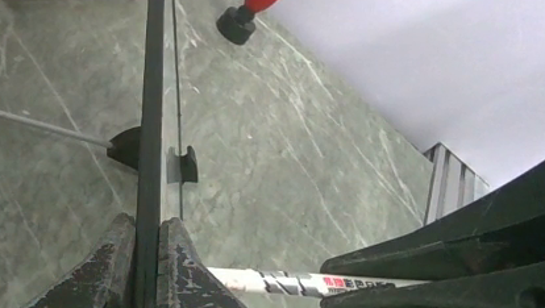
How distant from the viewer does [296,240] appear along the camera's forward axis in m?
0.496

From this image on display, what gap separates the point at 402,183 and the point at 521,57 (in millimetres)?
226

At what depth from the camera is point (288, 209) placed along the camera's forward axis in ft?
1.689

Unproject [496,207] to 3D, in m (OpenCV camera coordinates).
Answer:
(0.081, 0.020, 0.224)

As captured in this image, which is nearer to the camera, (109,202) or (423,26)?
(109,202)

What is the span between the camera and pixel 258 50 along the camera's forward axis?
2.193 ft

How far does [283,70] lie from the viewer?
678 millimetres

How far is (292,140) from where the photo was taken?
1.950 feet

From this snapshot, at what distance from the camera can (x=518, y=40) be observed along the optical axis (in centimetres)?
74.8

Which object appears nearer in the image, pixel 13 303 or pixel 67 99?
pixel 13 303

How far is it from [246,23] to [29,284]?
16.42 inches

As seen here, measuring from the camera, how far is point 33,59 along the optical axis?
419 mm

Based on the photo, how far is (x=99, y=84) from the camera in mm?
452

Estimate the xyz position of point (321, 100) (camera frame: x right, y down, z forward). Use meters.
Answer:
(0.054, -0.063, 0.693)

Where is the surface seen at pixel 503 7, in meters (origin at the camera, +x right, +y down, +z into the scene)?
(0.270, -0.175, 0.735)

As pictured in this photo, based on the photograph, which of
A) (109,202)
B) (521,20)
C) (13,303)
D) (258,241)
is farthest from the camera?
(521,20)

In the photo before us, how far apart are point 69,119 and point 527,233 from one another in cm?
30.9

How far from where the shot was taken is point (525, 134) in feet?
2.624

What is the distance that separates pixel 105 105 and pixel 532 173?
32.0 cm

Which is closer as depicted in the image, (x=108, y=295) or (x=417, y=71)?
(x=108, y=295)

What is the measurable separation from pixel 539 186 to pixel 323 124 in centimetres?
44.6

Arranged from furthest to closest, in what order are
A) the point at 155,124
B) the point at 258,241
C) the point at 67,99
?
the point at 258,241
the point at 67,99
the point at 155,124

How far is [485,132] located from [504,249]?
0.614 meters
